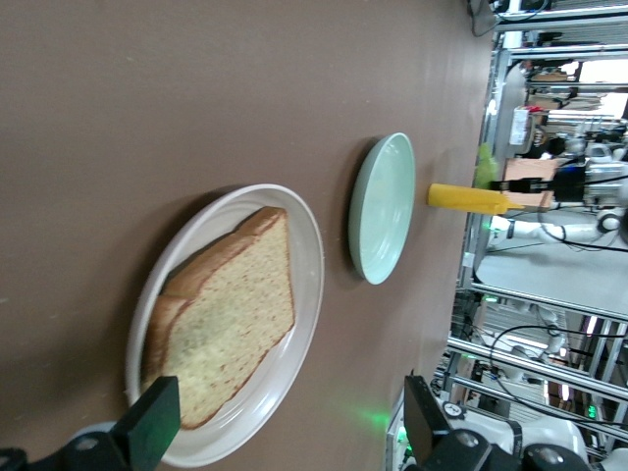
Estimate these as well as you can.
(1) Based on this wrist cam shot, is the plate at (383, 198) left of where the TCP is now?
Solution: no
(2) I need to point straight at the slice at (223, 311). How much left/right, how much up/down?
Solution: left by 51 mm, then up by 8 mm
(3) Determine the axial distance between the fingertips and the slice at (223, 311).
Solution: 83 mm
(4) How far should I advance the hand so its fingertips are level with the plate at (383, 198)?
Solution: 378 mm
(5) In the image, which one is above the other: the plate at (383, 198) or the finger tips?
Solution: the plate at (383, 198)
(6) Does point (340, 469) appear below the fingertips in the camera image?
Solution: yes
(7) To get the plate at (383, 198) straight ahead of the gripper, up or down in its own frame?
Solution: up
